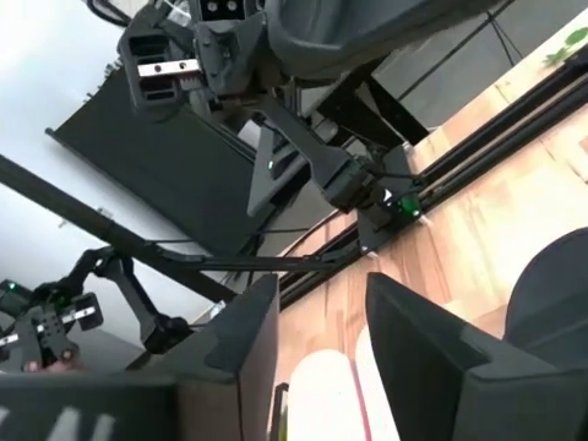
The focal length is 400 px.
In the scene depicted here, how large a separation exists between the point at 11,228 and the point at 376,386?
359.8 centimetres

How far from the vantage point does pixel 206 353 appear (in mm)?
63

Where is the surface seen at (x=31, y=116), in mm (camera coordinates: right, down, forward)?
(-2042, -804, 3029)

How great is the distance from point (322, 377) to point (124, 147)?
322.2 centimetres

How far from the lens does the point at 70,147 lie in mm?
3019

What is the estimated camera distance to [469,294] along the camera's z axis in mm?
478

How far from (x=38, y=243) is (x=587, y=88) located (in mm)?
3599

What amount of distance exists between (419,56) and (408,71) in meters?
0.135

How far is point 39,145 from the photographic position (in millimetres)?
3042

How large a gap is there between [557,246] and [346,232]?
50.7 cm

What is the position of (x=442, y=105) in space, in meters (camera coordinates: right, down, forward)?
(0.908, -0.700, 2.426)

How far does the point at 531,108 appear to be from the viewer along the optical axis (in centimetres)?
55.4

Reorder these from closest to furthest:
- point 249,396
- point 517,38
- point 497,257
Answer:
point 249,396 < point 497,257 < point 517,38

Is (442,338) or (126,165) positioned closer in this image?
(442,338)

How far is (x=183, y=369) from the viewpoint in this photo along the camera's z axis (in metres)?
0.057

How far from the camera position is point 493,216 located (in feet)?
1.693

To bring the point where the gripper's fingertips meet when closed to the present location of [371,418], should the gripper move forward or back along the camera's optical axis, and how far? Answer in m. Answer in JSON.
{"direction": "forward", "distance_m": 0.154}

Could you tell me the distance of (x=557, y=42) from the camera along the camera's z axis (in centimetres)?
59.7

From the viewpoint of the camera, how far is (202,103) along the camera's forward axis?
12.40 inches

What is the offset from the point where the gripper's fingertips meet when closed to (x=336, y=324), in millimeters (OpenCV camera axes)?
(59, 150, 537)

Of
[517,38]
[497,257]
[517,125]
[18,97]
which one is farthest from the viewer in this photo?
[18,97]

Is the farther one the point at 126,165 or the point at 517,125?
the point at 126,165

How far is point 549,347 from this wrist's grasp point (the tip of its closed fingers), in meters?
0.156

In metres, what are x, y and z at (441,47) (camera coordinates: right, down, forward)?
(1.067, -1.255, 2.869)

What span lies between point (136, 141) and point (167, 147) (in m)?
0.242

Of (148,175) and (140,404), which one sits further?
(148,175)

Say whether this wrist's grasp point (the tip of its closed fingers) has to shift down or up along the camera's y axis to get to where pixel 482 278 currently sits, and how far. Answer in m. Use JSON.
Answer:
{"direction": "down", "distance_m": 0.051}
